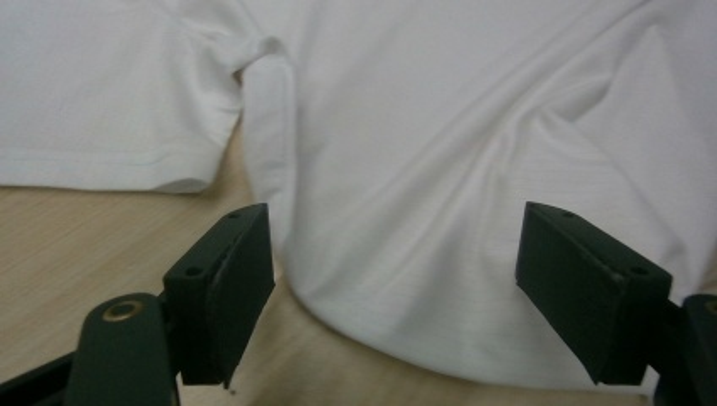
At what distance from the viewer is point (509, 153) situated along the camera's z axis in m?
0.156

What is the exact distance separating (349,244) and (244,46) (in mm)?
113

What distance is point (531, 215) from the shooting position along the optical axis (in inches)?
3.64

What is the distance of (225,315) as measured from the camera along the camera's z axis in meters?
0.070

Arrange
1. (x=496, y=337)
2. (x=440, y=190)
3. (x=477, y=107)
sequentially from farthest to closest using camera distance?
(x=477, y=107), (x=440, y=190), (x=496, y=337)

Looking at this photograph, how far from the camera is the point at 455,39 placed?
193 mm

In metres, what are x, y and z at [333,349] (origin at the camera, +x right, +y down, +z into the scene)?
(-0.008, 0.044, 0.111)

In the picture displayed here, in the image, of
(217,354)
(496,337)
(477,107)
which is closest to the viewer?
(217,354)

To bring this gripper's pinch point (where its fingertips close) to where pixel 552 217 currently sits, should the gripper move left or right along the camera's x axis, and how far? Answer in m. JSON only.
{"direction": "right", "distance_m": 0.037}

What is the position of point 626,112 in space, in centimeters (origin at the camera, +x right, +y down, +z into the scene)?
(12.9, -4.4, 17.5)

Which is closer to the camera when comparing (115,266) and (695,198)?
(115,266)

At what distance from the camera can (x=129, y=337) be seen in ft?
0.183

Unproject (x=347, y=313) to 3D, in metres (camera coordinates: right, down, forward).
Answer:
(-0.004, 0.035, 0.116)

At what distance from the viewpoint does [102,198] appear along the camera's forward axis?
0.130m

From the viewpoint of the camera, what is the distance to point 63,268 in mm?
117

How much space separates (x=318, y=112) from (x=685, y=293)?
0.145 metres

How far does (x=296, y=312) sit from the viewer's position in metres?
0.116

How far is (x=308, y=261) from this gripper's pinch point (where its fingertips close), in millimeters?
31

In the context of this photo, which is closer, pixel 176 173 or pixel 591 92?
pixel 176 173

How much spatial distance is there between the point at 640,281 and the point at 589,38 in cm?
19.3

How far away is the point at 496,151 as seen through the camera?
0.156 metres

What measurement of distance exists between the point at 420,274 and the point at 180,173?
0.095 m

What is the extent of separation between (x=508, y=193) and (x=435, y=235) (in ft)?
0.122

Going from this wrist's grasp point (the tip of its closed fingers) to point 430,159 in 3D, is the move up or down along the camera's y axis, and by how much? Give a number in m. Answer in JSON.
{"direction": "up", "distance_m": 0.025}

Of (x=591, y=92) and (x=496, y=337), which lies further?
(x=591, y=92)

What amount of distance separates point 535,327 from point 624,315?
0.190 feet

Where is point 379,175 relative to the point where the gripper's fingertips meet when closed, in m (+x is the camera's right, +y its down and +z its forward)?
(-0.001, -0.019, 0.031)
